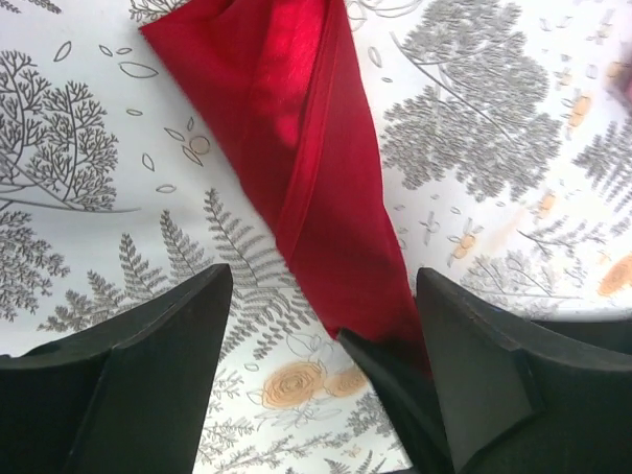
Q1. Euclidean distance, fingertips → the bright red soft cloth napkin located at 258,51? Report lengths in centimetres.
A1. Around 8.2 cm, I'd say.

